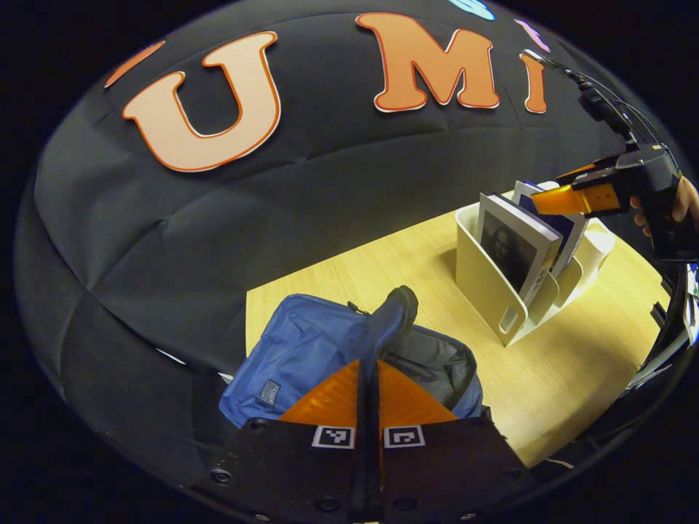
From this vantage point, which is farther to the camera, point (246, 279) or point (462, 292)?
point (246, 279)

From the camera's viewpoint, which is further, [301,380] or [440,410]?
[301,380]

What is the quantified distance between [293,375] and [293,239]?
0.365 m

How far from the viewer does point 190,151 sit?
31.1 centimetres

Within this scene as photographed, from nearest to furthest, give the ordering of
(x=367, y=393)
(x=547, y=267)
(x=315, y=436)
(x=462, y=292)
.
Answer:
(x=315, y=436) → (x=367, y=393) → (x=547, y=267) → (x=462, y=292)

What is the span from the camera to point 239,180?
15.75 inches

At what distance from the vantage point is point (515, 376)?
28.4 cm

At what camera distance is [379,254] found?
61.9 centimetres

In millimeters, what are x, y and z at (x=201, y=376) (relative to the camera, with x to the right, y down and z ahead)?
(-445, 379, 507)

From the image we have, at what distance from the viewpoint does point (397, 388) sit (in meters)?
0.099

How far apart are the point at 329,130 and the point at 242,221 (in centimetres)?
28.3

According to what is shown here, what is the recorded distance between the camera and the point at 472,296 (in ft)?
1.389

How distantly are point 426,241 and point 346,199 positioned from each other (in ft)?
0.828

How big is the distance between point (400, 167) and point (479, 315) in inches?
15.85

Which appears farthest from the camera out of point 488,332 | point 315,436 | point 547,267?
point 488,332

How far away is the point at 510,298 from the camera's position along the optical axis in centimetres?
28.5

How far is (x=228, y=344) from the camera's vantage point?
2.041ft

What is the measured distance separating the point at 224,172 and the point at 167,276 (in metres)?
0.326

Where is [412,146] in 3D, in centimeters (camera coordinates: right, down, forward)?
(13.5, -29.0, 44.2)

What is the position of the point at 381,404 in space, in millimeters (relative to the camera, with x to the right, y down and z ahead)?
(14, 73, 86)

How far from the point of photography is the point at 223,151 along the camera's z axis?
0.338 metres

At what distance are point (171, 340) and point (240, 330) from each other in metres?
0.234

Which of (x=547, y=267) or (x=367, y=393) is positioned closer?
(x=367, y=393)
